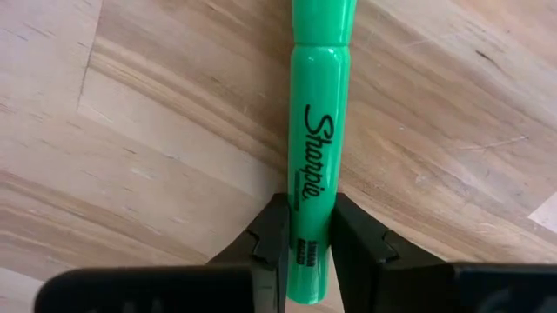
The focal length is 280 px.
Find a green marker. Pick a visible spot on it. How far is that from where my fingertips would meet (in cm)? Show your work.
Where the fingertips would meet: at (310, 205), depth ~ 10.9 cm
Green marker: at (322, 16), depth ~ 6.7 cm
Forward = object depth - fingertip depth = 6.7 - 10.9 = -4.2 cm
Right of the fingertips ~ -0.1 cm
Down from the fingertips ~ -5.2 cm
Straight-line distance = sqrt(forward**2 + right**2 + down**2) = sqrt((-4.2)**2 + (-0.1)**2 + (-5.2)**2) = 6.7 cm
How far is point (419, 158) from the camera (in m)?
0.093
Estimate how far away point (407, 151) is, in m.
0.092
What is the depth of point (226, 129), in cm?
9.0
